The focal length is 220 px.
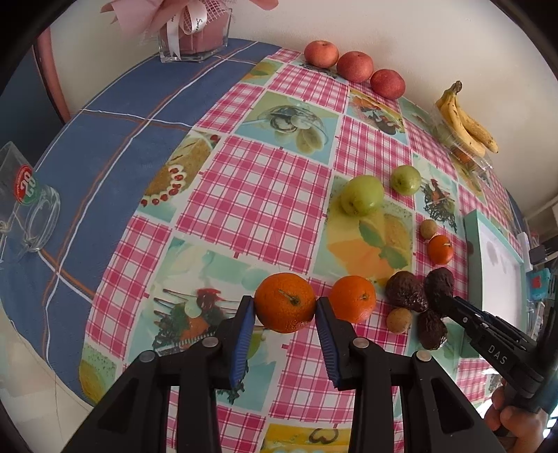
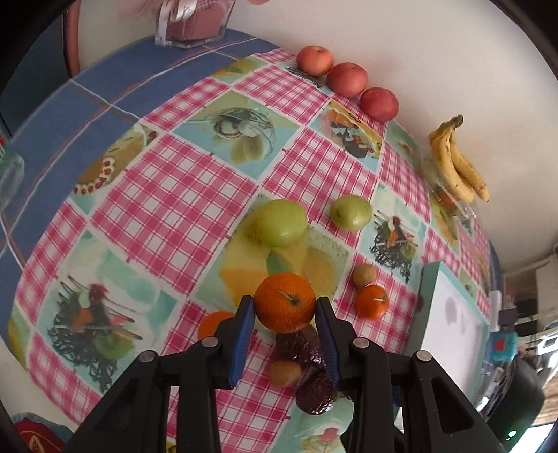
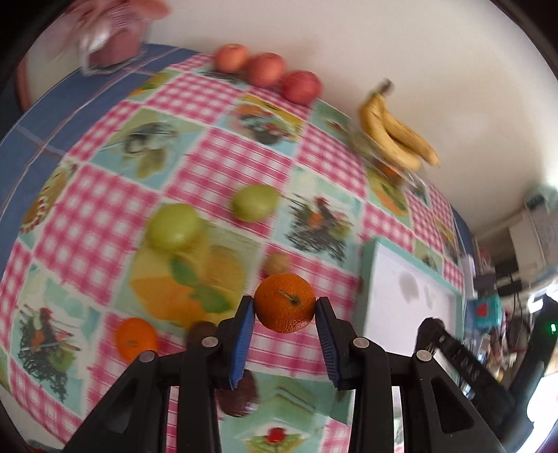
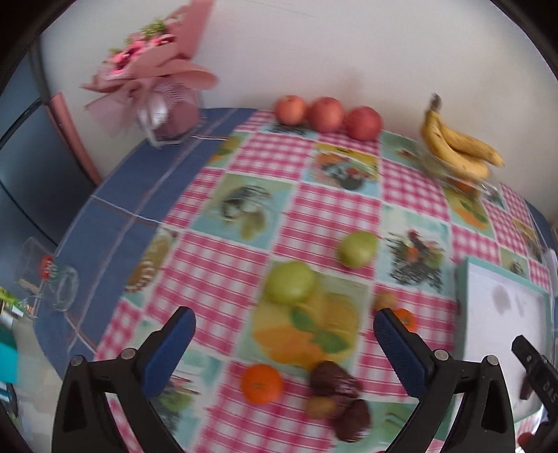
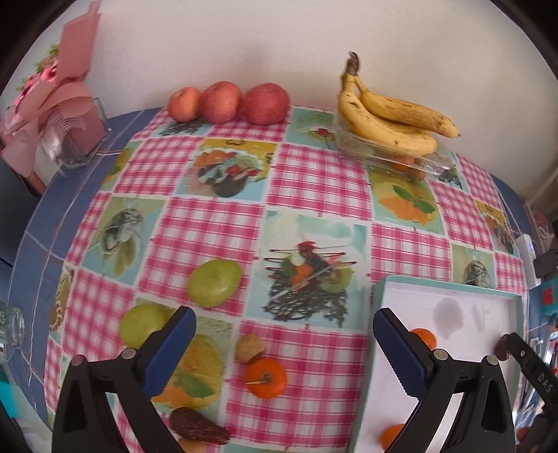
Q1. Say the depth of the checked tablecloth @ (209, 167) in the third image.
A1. 224 millimeters.

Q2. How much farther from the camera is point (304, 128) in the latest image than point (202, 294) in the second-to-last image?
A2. 93 millimeters.

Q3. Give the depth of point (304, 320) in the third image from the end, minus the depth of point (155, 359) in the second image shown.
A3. 55 millimeters.

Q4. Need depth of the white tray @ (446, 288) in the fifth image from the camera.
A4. 183 millimeters.

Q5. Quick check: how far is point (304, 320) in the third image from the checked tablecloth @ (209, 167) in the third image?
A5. 197 millimeters.

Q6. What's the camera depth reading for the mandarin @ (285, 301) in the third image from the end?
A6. 112 millimeters.

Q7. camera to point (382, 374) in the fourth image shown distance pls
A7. 171 millimeters.

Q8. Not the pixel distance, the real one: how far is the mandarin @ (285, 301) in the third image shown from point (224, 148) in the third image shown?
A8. 212 millimeters.

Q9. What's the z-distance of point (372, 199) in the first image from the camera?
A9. 184 millimeters.

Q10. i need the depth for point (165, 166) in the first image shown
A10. 186 millimeters.

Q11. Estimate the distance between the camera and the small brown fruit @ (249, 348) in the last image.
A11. 158 millimeters.

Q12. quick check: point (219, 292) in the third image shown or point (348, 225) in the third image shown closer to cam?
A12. Point (219, 292) in the third image shown.

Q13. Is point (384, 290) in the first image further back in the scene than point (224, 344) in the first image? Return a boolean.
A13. True

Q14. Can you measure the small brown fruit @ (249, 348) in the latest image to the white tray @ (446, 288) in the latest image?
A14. 214 millimeters.

